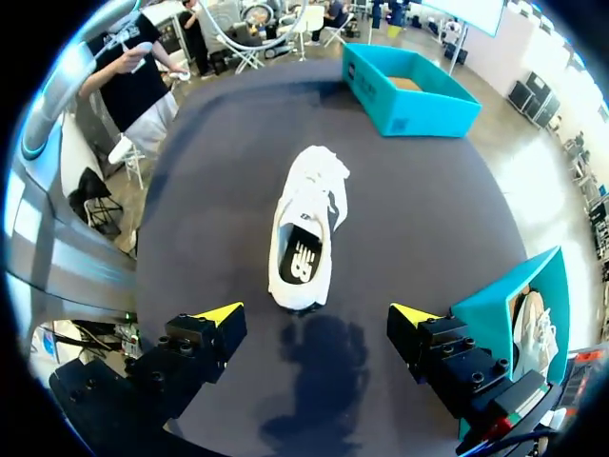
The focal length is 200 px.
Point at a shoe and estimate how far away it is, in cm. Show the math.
Pixel: (311, 207)
Endpoints: (274, 220), (331, 234)
Size in pixels = √((331 - 274)² + (234 - 220)²) = 59 px
Physical size ≈ 7.3 cm
Depth = focal length · physical size / size in pixels = 200 · 7.3 / 59 = 24.7 cm
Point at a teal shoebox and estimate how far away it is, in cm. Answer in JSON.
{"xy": [441, 109], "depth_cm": 34.7}
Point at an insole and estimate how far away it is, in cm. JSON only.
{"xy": [303, 252], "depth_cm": 29.7}
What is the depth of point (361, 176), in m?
0.389
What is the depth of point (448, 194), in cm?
37.4
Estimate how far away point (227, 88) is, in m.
0.565
